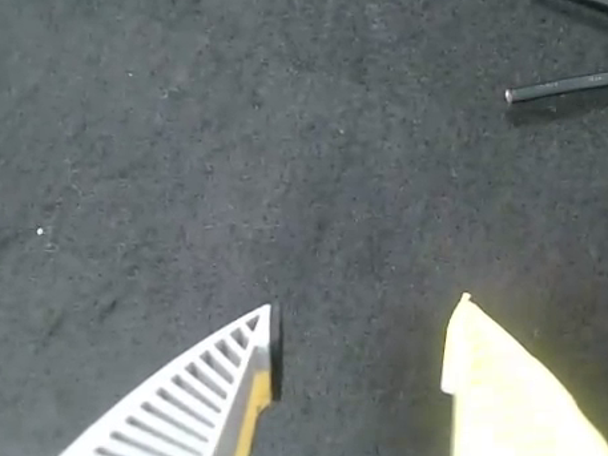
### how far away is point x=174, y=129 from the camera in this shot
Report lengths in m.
0.205 meters

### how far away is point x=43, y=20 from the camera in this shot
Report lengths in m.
0.219 meters

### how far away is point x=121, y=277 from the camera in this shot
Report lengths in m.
0.192 meters

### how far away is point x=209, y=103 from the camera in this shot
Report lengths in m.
0.207 meters

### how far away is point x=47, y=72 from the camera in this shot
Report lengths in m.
0.213 meters

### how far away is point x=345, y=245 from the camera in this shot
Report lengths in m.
0.191 meters

